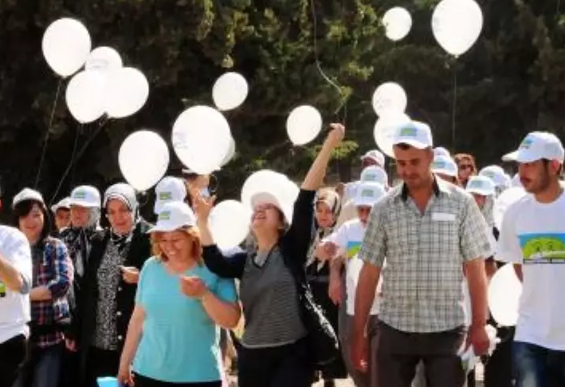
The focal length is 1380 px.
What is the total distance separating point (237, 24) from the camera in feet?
65.3

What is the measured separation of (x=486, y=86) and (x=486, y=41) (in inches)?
45.1

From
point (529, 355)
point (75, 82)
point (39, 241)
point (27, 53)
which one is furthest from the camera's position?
point (27, 53)

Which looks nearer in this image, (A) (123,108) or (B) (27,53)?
(A) (123,108)

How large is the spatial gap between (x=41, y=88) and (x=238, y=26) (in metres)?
2.98

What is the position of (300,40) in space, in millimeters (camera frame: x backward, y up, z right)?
(-21170, 2335, 265)

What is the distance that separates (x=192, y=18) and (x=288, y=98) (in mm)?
2321

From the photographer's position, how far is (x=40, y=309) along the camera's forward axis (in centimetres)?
966

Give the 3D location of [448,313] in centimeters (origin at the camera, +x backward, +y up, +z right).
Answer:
(-725, -63, 87)

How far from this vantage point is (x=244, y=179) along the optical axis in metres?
20.3

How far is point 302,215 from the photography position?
765 cm

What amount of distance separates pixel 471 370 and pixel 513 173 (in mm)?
22151

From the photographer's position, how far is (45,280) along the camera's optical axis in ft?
31.4

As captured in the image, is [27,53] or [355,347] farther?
[27,53]

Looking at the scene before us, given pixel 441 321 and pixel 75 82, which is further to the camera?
pixel 75 82

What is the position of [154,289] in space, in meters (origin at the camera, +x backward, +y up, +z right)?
(-7.91, -0.55, -0.74)

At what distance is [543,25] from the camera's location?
34.5 meters

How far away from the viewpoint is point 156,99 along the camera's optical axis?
782 inches

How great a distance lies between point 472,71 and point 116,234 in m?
28.4

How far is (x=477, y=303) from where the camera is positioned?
729 centimetres

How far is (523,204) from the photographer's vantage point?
7359 mm

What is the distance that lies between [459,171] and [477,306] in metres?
6.24

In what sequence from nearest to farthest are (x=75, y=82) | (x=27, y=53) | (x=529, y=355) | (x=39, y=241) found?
(x=529, y=355) → (x=39, y=241) → (x=75, y=82) → (x=27, y=53)
